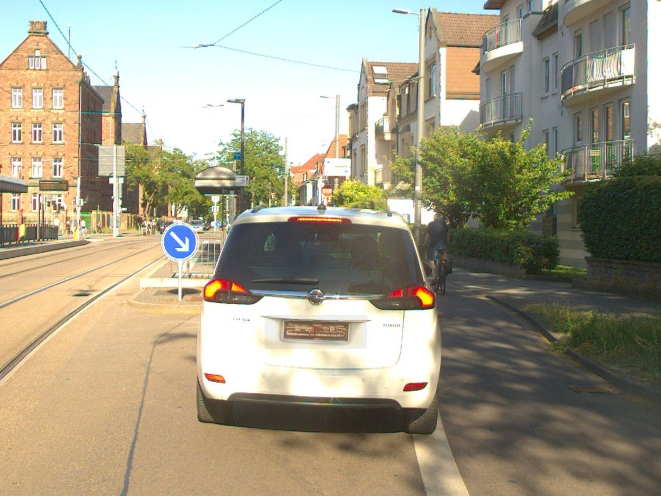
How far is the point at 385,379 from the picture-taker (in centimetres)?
581

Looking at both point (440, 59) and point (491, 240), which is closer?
point (491, 240)

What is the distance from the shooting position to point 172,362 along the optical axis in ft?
30.2

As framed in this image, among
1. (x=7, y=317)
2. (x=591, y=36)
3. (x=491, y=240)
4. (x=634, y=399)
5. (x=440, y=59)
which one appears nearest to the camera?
(x=634, y=399)

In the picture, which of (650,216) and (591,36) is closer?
(650,216)

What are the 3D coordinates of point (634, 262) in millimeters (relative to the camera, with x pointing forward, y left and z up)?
(17658, -6130, -277)

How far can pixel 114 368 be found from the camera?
8.99 metres

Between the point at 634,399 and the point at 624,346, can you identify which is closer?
the point at 634,399

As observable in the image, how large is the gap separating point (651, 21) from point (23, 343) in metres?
21.1

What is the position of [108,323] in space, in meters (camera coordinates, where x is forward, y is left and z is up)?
(12.58, 3.30, -1.07)

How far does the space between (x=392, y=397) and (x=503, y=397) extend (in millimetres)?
2553

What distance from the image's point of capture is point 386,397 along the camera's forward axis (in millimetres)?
5752

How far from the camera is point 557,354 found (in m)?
11.0

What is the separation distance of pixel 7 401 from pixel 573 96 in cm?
2496

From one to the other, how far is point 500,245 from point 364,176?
145 feet

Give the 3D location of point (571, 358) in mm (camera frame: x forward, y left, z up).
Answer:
(10793, -2973, -1291)

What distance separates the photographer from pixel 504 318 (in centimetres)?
1482

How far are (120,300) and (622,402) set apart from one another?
34.2 ft

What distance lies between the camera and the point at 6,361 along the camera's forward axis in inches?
363

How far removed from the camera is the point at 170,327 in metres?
12.2

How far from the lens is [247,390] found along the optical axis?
19.0 ft

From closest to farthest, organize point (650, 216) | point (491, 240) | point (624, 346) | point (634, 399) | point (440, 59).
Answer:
1. point (634, 399)
2. point (624, 346)
3. point (650, 216)
4. point (491, 240)
5. point (440, 59)

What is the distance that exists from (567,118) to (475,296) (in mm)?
14327
